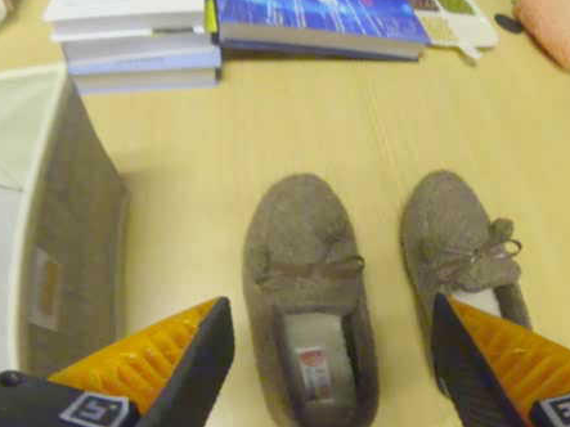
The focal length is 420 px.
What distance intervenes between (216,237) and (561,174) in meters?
0.405

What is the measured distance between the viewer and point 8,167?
29.6cm

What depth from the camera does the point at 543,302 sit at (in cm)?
34.8

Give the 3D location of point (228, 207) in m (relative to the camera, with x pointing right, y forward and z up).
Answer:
(-0.050, 0.367, 0.005)

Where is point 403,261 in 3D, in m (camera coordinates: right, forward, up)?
(0.102, 0.359, -0.051)

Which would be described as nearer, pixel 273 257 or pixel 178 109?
pixel 273 257

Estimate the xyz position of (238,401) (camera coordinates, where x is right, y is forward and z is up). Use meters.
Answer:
(-0.039, 0.285, -0.162)

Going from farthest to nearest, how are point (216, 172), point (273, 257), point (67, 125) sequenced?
point (216, 172) > point (273, 257) > point (67, 125)

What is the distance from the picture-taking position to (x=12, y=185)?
0.326 metres

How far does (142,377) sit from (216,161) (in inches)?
12.11

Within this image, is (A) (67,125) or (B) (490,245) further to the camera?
(B) (490,245)

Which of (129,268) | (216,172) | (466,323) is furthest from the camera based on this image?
(216,172)

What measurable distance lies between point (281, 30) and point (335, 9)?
0.293 ft

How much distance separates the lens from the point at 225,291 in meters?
0.329

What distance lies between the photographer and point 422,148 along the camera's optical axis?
0.427 m

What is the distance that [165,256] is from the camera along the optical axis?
0.337 meters

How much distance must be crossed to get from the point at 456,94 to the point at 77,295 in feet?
1.571

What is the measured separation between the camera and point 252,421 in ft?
0.910

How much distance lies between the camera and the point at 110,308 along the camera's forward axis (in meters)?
0.293

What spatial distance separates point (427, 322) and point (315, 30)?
13.87 inches

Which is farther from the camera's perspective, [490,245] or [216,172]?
[216,172]

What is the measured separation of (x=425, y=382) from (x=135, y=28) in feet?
1.454

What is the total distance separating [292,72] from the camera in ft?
1.489
